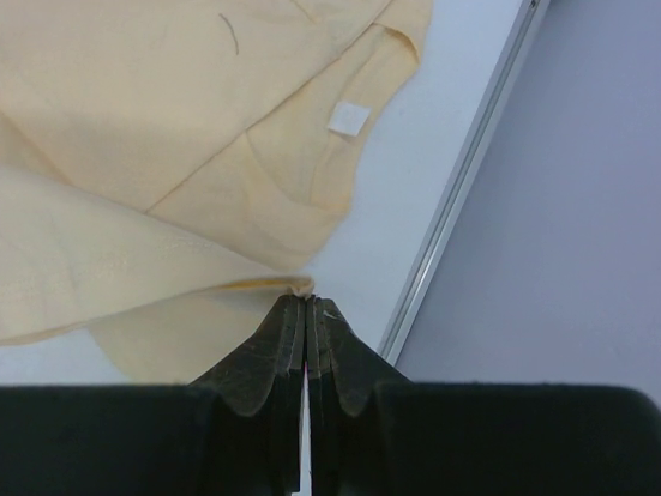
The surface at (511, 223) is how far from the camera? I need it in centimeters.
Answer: 40.5
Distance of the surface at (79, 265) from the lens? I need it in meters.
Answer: 0.265
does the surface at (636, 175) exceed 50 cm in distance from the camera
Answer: no
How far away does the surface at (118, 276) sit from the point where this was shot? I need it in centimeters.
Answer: 26.3
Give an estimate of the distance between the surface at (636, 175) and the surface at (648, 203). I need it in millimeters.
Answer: 24
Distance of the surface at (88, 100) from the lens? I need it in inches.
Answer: 11.0
